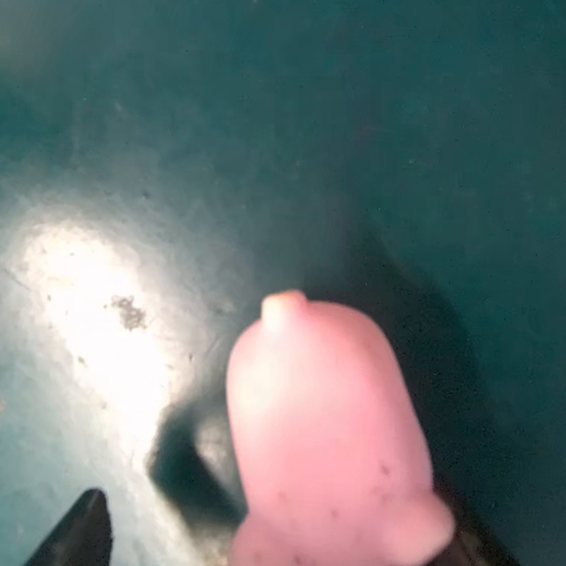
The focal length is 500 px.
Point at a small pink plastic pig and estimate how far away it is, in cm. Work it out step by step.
Location: (348, 521)
Edges: (233, 444), (425, 441)
Size in pixels = sqrt((425 - 233)^2 + (444 - 441)^2) = 192 px
Real size: about 3.2 cm
Depth = focal length * real size / size in pixels = 500 * 3.2 / 192 = 8.3 cm
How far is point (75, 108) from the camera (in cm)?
10.8
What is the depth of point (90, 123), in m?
0.108
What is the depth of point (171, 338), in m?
0.106
